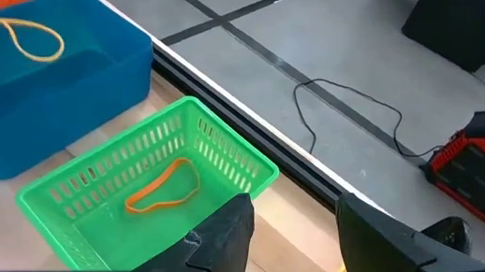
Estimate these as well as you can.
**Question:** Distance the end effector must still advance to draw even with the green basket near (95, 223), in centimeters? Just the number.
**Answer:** 11.7

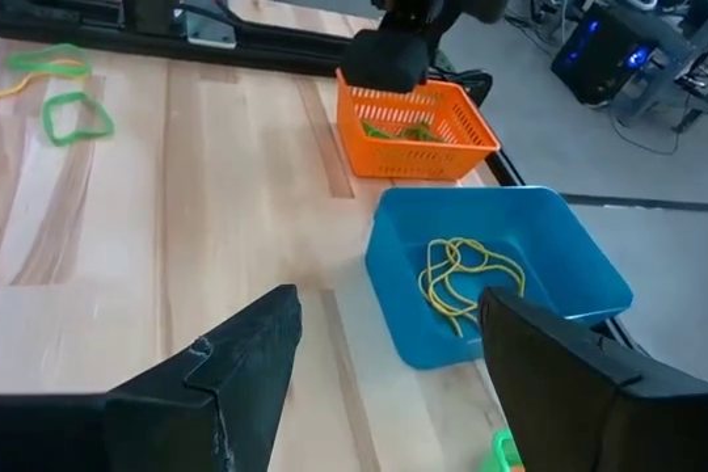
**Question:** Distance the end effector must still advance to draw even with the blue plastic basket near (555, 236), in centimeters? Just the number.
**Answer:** 26.3

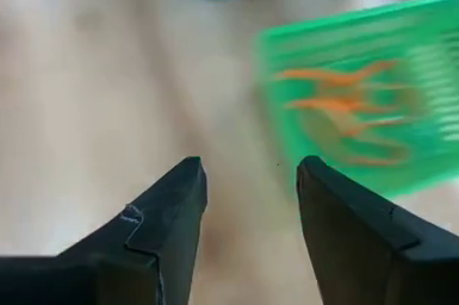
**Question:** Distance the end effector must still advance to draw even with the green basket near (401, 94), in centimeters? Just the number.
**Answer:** 17.6

